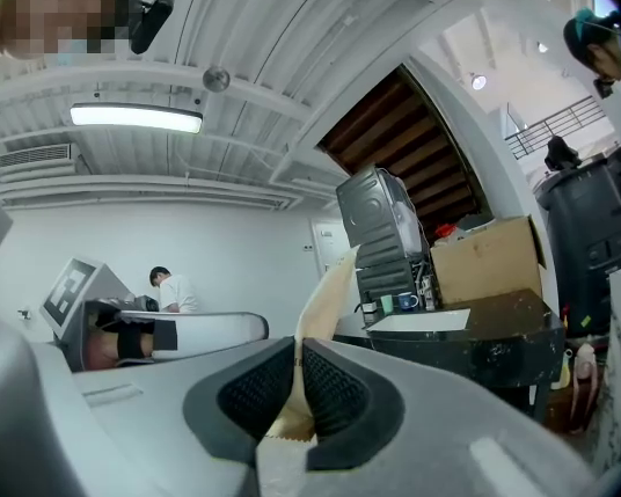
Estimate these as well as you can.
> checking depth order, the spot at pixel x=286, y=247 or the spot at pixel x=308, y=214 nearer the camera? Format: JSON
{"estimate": "spot at pixel x=286, y=247"}
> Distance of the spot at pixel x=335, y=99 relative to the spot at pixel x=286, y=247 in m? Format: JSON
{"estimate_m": 2.23}
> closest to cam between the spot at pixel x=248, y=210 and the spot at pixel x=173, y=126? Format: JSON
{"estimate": "spot at pixel x=173, y=126"}
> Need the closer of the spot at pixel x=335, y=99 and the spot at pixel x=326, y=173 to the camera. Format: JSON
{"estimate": "spot at pixel x=335, y=99"}
